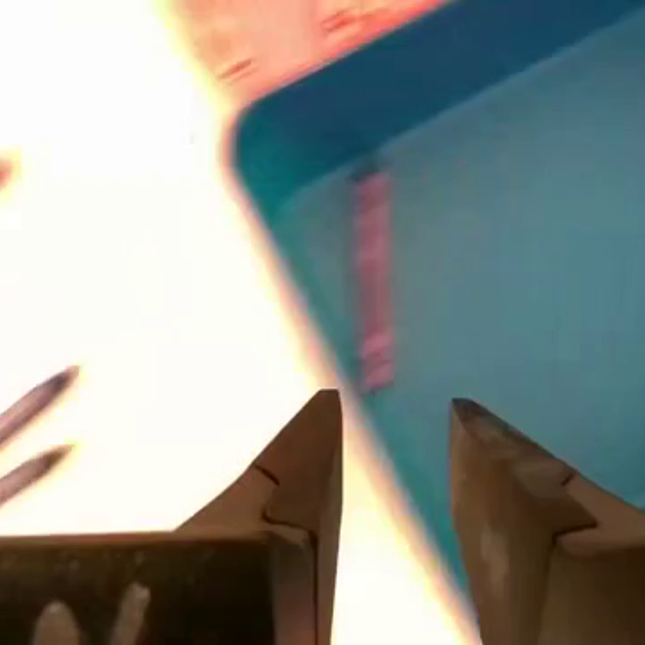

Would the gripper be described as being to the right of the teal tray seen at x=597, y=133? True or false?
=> False
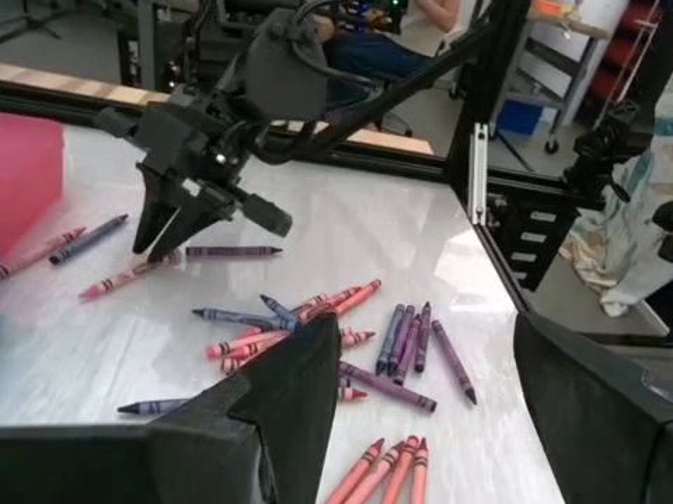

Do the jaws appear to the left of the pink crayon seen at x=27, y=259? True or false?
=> False
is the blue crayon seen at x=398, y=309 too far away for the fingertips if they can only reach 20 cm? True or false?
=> True
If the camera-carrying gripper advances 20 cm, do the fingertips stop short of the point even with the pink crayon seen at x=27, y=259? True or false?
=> True
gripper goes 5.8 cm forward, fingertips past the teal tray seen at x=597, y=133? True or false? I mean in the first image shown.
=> False
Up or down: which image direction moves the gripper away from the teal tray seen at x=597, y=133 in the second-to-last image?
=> Down
